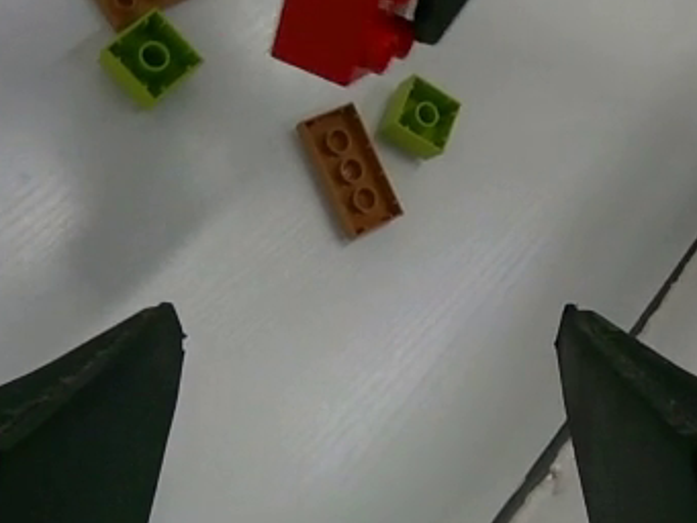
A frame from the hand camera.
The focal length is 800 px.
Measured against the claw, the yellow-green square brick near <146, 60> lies left.
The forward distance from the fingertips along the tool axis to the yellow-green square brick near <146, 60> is 8.4 inches.
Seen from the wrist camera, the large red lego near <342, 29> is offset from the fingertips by 0.2 inches left.
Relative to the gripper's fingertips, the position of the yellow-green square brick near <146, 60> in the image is higher.
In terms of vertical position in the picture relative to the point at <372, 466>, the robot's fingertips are further up.
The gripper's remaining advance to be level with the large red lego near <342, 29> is 2.2 inches.
